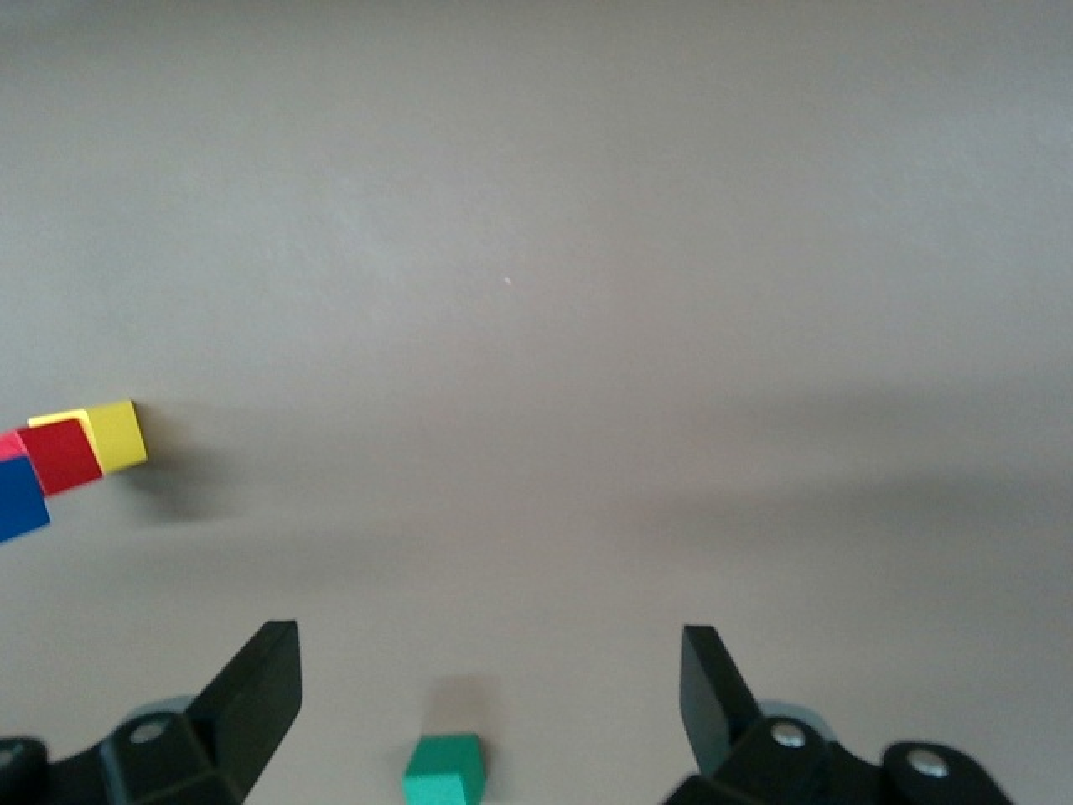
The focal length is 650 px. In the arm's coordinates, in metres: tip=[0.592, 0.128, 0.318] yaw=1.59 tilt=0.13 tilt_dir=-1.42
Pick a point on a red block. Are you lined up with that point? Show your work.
Red block: at (57, 448)
Where the gripper would land: (579, 428)
Error right in the picture ≈ -0.356 m
Error up in the picture ≈ -0.003 m
Picture right, in the arm's axes = (cos(yaw), sin(yaw)) = (cos(1.59), sin(1.59)) = (-0.019, 1.000)
Picture up, in the arm's axes = (-sin(yaw), cos(yaw)) = (-1.000, -0.019)
Move = error right × picture right + error up × picture up = -0.356 × (-0.019, 1.000) + (-0.003) × (-1.000, -0.019) = (0.010, -0.356) m
New position = tip + move = (0.592, 0.128) + (0.010, -0.356) = (0.602, -0.228) m
Distance to move = √(0.010² + (-0.356)²) = 0.356 m
Lined up (within 0.02 m)? 0.356 ≥ 0.02, so no
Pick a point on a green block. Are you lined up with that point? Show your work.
Green block: at (445, 772)
Where the gripper would land: (579, 428)
Error right in the picture ≈ -0.102 m
Error up in the picture ≈ -0.263 m
Picture right, in the arm's axes = (cos(yaw), sin(yaw)) = (cos(1.59), sin(1.59)) = (-0.019, 1.000)
Picture up, in the arm's axes = (-sin(yaw), cos(yaw)) = (-1.000, -0.019)
Move = error right × picture right + error up × picture up = -0.102 × (-0.019, 1.000) + (-0.263) × (-1.000, -0.019) = (0.265, -0.097) m
New position = tip + move = (0.592, 0.128) + (0.265, -0.097) = (0.857, 0.031) m
Distance to move = √(0.265² + (-0.097)²) = 0.282 m
Lined up (within 0.02 m)? 0.282 ≥ 0.02, so no
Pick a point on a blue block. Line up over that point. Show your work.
Blue block: at (24, 512)
Where the gripper would land: (579, 428)
Error right in the picture ≈ -0.354 m
Error up in the picture ≈ -0.038 m
Picture right, in the arm's axes = (cos(yaw), sin(yaw)) = (cos(1.59), sin(1.59)) = (-0.019, 1.000)
Picture up, in the arm's axes = (-sin(yaw), cos(yaw)) = (-1.000, -0.019)
Move = error right × picture right + error up × picture up = -0.354 × (-0.019, 1.000) + (-0.038) × (-1.000, -0.019) = (0.045, -0.353) m
New position = tip + move = (0.592, 0.128) + (0.045, -0.353) = (0.637, -0.225) m
Distance to move = √(0.045² + (-0.353)²) = 0.356 m
Already lined up (within 0.02 m)? 0.356 ≥ 0.02, so no
